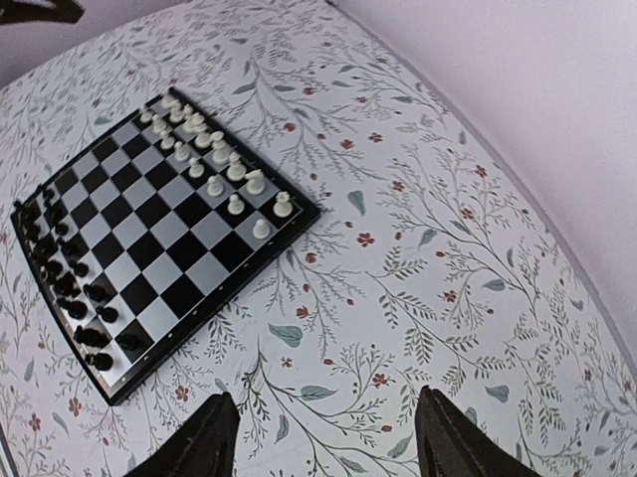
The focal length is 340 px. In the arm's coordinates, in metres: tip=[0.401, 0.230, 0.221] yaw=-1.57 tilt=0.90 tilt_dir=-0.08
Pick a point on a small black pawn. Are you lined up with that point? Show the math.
Small black pawn: pixel (101, 360)
Where the gripper would land, going straight down: (301, 397)
Gap right in the picture ~ -0.185 m
Gap up in the picture ~ 0.017 m
Picture right, in the arm's axes = (cos(yaw), sin(yaw)) = (cos(-1.57), sin(-1.57)) = (0.001, -1.000)
Picture up, in the arm's axes = (-sin(yaw), cos(yaw)) = (1.000, 0.001)
Move = gap right * picture right + gap up * picture up = -0.185 * (0.001, -1.000) + 0.017 * (1.000, 0.001) = (0.017, 0.185) m
New position = tip + move = (0.401, 0.230) + (0.017, 0.185) = (0.418, 0.415) m
Distance to move = sqrt(0.017**2 + 0.185**2) = 0.186 m
Lined up (within 0.02 m)? 0.186 >= 0.02, so no
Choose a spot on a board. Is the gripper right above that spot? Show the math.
Board: pixel (160, 243)
Where the gripper would land, going straight down: (301, 397)
Gap right in the picture ~ -0.141 m
Gap up in the picture ~ 0.138 m
Picture right, in the arm's axes = (cos(yaw), sin(yaw)) = (cos(-1.57), sin(-1.57)) = (0.001, -1.000)
Picture up, in the arm's axes = (-sin(yaw), cos(yaw)) = (1.000, 0.001)
Move = gap right * picture right + gap up * picture up = -0.141 * (0.001, -1.000) + 0.138 * (1.000, 0.001) = (0.138, 0.141) m
New position = tip + move = (0.401, 0.230) + (0.138, 0.141) = (0.539, 0.371) m
Distance to move = sqrt(0.138**2 + 0.141**2) = 0.197 m
Lined up (within 0.02 m)? 0.197 >= 0.02, so no
